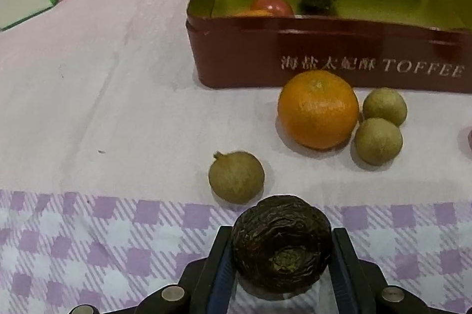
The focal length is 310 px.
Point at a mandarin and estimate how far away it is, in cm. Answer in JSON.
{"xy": [318, 109], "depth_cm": 14.5}
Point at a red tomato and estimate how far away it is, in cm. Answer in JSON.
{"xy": [273, 7], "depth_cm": 19.5}
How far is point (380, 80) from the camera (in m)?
0.185
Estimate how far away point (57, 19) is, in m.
0.246
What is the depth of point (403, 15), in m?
0.243
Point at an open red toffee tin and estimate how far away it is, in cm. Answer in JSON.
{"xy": [355, 62], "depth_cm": 17.3}
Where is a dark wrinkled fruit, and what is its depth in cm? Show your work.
Location: (280, 242)
Edge pixels: (231, 246), (331, 246)
Size in the image = 331 − 231 = 100 px
Physical size ≈ 3.6 cm
Distance = focal length × physical size ÷ size in the image = 310 × 3.6 ÷ 100 = 11.2 cm
